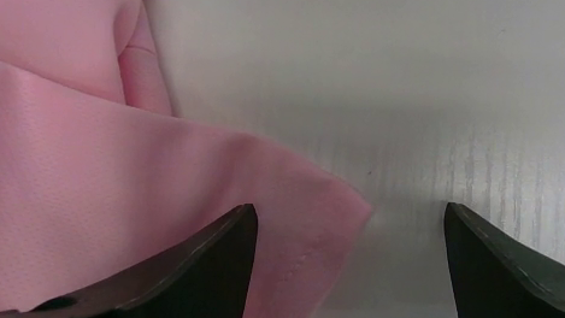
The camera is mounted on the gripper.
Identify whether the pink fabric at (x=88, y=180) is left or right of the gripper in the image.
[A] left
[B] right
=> A
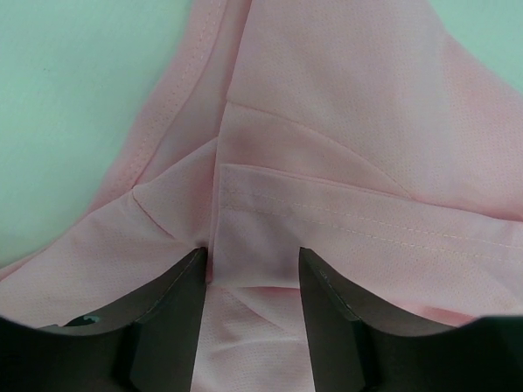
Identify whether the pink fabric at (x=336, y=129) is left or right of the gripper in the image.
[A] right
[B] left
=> A
